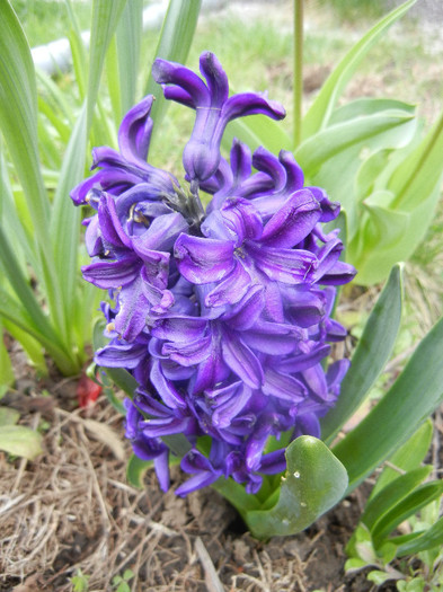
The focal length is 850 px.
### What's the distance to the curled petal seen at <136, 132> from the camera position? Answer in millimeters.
I'd say 280 millimeters.

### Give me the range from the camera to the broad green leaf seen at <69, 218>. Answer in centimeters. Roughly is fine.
It's roughly 36 centimeters from the lens.

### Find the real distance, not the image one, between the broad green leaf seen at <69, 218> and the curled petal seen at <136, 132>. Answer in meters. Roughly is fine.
0.09 meters

